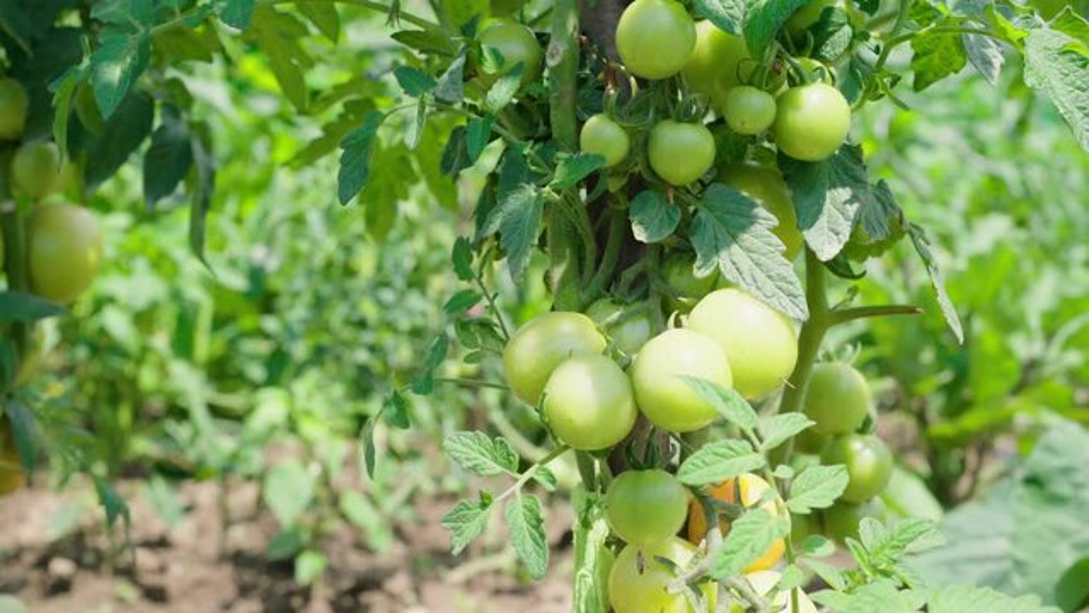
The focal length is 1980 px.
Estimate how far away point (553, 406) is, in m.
1.042
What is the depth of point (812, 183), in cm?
111.9
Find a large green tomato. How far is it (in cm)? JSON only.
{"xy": [749, 339], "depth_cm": 105.9}
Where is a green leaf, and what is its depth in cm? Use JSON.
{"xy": [745, 249], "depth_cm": 107.2}
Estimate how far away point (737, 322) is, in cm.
106.0
